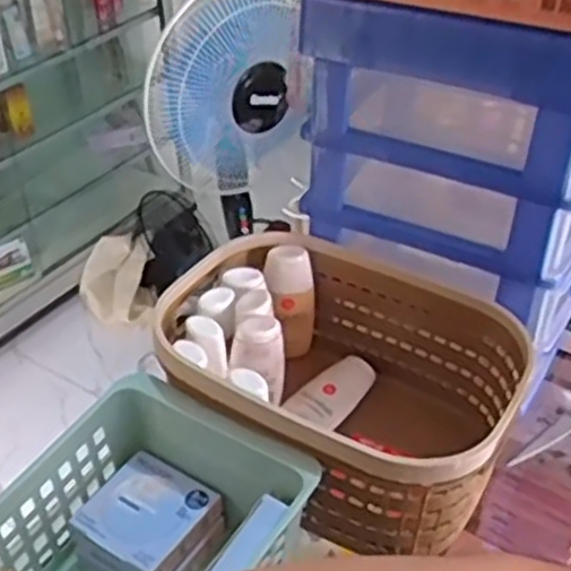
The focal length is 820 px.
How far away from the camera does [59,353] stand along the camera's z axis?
2.056 m

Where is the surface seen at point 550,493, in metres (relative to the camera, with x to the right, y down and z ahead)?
(0.202, 0.160, 0.639)

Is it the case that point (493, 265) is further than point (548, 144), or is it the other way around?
point (493, 265)

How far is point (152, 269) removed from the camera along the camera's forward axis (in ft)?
6.986

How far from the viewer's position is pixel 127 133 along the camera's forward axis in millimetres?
2135

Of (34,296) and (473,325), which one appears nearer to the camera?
(473,325)

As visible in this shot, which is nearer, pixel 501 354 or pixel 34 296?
pixel 501 354

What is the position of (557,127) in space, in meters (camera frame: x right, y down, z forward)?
(0.147, -0.085, 0.453)

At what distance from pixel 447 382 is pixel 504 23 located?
0.812 ft

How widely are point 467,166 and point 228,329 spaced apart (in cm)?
17.7

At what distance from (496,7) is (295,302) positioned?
241mm

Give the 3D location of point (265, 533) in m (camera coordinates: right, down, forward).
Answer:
(-0.011, 0.130, 0.428)

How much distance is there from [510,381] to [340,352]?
0.440ft

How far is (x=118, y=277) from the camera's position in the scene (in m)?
2.136

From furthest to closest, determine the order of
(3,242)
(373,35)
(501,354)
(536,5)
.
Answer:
(3,242) → (501,354) → (373,35) → (536,5)

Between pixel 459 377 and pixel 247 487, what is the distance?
180mm

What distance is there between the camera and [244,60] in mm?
1401

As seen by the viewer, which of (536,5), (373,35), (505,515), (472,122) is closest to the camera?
(536,5)

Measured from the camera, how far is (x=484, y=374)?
54.4 centimetres

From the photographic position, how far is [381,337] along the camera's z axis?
586 millimetres

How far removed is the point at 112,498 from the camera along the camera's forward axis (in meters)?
0.475

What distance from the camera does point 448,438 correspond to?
58.3 centimetres

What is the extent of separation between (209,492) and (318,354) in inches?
6.76
